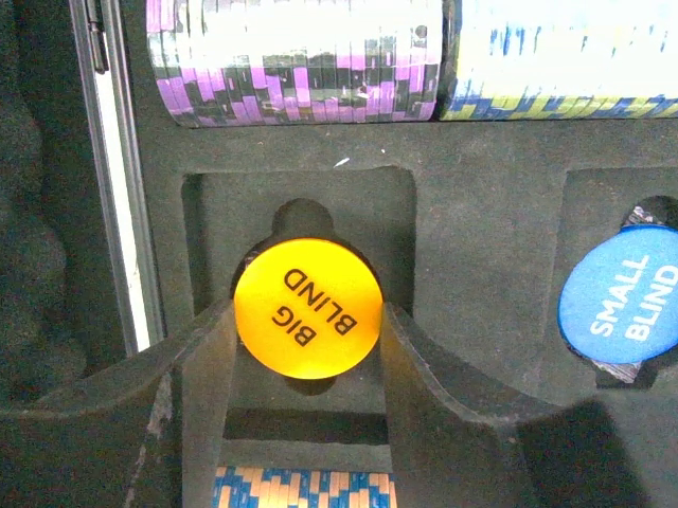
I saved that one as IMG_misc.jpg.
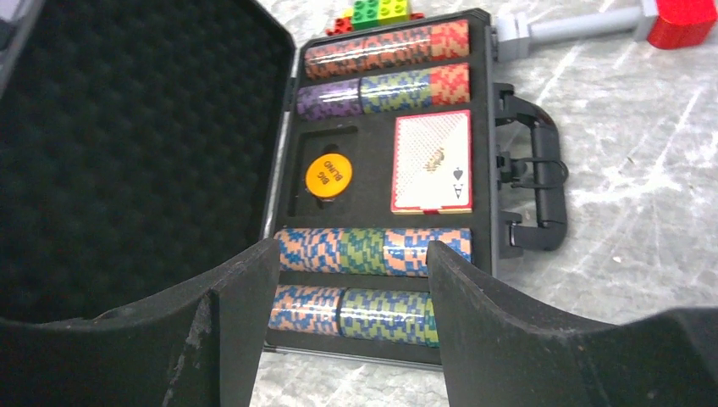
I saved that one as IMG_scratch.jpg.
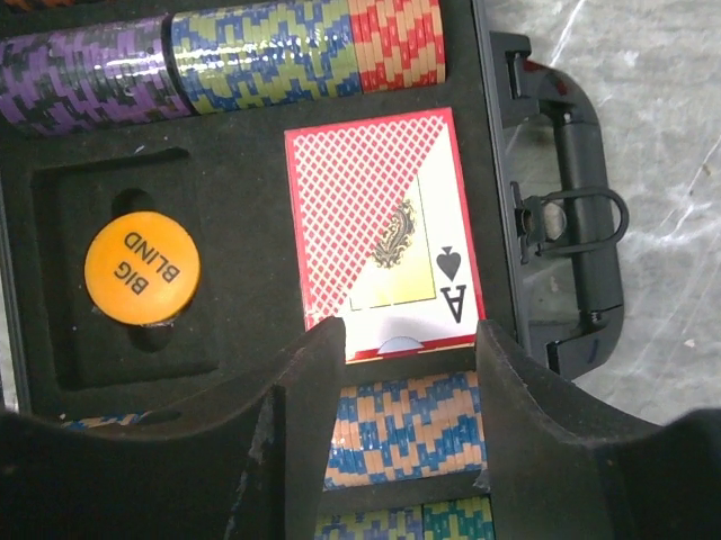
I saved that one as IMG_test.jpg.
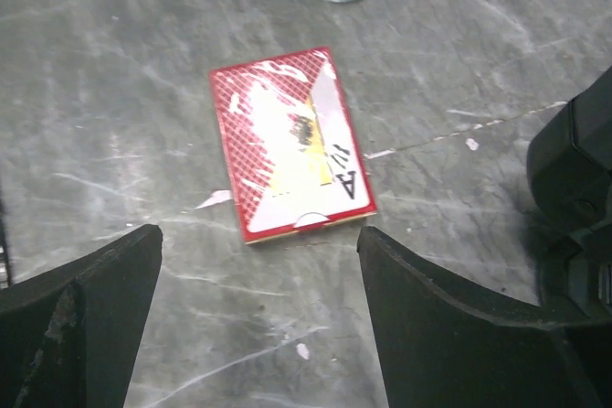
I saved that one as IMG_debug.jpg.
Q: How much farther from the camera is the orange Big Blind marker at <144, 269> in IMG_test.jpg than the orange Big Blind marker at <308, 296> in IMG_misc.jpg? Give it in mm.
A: 71 millimeters
